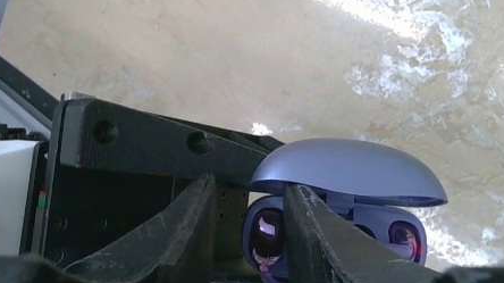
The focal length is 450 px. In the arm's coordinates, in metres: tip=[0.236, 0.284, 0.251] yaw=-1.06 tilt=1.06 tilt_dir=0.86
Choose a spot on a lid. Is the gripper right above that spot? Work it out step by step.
Lid: at (375, 173)
Going straight down, the gripper lands at: (250, 183)
Error right in the picture ≈ 0.040 m
Error up in the picture ≈ 0.004 m
Picture right, in the arm's axes = (cos(yaw), sin(yaw)) = (cos(-1.06), sin(-1.06)) = (0.489, -0.872)
Picture up, in the arm's axes = (-sin(yaw), cos(yaw)) = (0.872, 0.489)
Move = error right * picture right + error up * picture up = 0.040 * (0.489, -0.872) + 0.004 * (0.872, 0.489) = (0.023, -0.033) m
Target = tip + move = (0.236, 0.284) + (0.023, -0.033) = (0.259, 0.251) m
Distance to move = sqrt(0.023^2 + (-0.033)^2) = 0.040 m
Lined up (within 0.02 m)? 0.040 >= 0.02, so no
